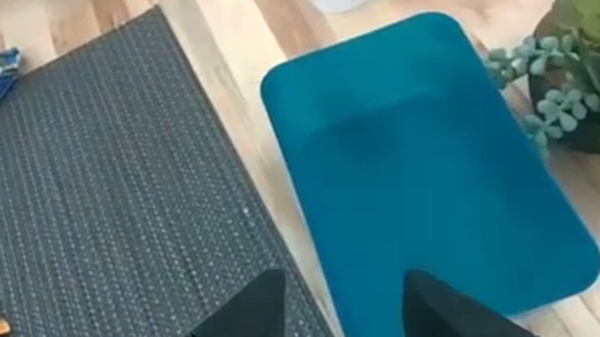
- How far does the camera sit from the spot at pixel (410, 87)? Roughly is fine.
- 15 inches
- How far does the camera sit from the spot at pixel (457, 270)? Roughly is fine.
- 12 inches
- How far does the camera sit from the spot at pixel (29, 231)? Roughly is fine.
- 15 inches
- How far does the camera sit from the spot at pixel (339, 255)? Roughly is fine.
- 13 inches
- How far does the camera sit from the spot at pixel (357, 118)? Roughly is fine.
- 15 inches
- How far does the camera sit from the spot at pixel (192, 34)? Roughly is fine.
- 18 inches
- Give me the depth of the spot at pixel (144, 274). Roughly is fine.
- 14 inches
